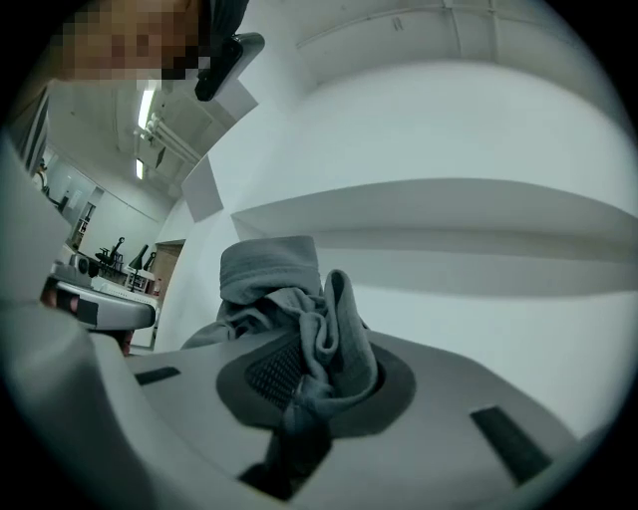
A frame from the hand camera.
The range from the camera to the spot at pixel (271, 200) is thirty-seven centimetres.
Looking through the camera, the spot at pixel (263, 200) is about thirty-nine centimetres away.
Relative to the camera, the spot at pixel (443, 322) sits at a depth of twenty-three centimetres.
